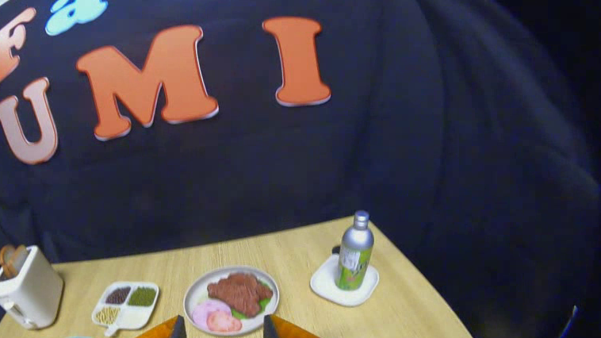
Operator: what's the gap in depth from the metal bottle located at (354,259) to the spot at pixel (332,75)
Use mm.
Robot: 229
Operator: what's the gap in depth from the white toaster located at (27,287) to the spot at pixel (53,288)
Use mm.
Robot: 111
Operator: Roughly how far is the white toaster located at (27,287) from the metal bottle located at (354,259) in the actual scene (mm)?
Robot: 711
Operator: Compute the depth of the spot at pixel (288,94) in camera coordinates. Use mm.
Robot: 668
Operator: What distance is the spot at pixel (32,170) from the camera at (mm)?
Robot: 530
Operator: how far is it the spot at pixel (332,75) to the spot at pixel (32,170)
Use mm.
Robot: 1018
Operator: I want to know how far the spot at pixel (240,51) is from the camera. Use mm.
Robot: 599
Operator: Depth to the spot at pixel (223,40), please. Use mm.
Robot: 578
